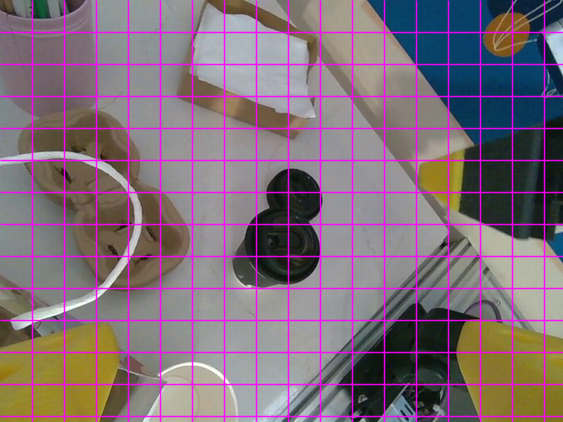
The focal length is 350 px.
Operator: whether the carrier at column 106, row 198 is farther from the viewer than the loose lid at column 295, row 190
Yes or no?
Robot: No.
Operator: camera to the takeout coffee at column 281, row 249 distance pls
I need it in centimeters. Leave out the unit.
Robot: 37.5
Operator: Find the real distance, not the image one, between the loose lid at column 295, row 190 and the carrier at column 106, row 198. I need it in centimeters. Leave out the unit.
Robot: 26.1
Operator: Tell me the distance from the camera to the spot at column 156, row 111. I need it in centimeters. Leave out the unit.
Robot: 51.5
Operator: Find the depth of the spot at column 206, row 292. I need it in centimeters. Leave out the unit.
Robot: 44.6
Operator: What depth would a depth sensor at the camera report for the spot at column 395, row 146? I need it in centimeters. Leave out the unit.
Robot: 73.2
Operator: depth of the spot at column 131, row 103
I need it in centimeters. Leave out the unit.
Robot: 50.3
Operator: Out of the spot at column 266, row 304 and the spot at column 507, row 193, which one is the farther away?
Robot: spot at column 266, row 304
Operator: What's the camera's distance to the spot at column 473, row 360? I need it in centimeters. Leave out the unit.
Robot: 8.7
